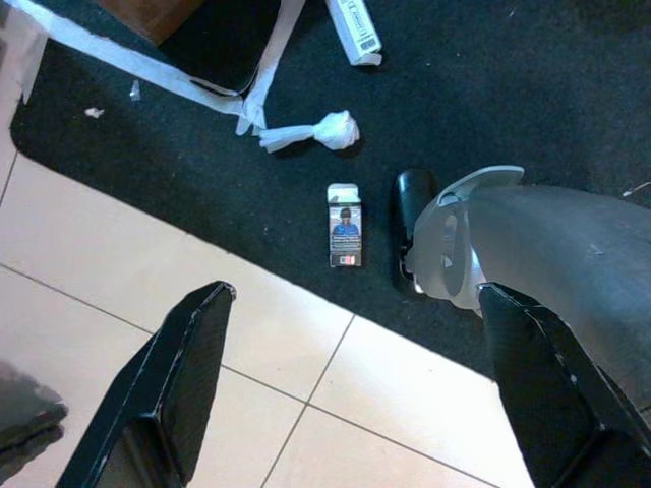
**Question:** From this vantage point, how far off is the twisted white paper at pixel 332,131?
**Answer:** It's 0.571 m away.

**Question:** Please give distance of the twisted white paper at pixel 332,131 from the small printed carton at pixel 346,226.
**Answer:** I get 0.136 m.

**Question:** Compute the depth of the small printed carton at pixel 346,226 in camera coordinates.
**Answer:** Maybe 0.600 m.

**Question:** What's the camera's distance to the spot at 577,364?
**Answer:** Looks like 0.073 m.

